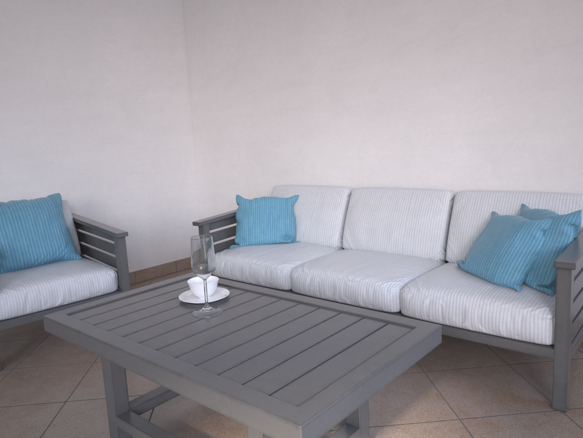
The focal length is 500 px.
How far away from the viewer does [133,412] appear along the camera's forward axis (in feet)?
6.26

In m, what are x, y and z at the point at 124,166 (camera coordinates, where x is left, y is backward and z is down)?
(1.29, -3.91, -0.40)

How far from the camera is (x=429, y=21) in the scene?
287 cm

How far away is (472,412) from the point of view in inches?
77.3

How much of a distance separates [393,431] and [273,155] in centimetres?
236

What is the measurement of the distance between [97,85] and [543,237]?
3118mm

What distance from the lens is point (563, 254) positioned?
75.0 inches

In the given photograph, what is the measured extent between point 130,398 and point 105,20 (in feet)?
9.12

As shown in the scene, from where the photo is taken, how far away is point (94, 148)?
3715 mm

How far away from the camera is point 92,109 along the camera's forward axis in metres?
3.68

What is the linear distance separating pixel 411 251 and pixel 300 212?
844 millimetres

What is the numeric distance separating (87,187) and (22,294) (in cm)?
125

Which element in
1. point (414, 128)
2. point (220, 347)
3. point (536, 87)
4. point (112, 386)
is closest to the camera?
point (220, 347)

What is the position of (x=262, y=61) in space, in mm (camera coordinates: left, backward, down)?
(217, -3735, -1164)

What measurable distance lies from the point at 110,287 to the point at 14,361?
1.98 feet

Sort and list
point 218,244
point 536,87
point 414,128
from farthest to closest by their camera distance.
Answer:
point 218,244 > point 414,128 > point 536,87

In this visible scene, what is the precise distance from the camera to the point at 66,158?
356 centimetres

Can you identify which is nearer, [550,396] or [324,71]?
[550,396]

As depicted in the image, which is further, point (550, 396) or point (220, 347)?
point (550, 396)

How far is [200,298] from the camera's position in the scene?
202 cm

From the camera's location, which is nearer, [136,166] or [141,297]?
[141,297]

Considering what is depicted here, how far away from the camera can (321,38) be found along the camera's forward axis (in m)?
3.36

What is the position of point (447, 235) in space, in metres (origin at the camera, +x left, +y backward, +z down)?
(-0.85, -2.76, 0.09)
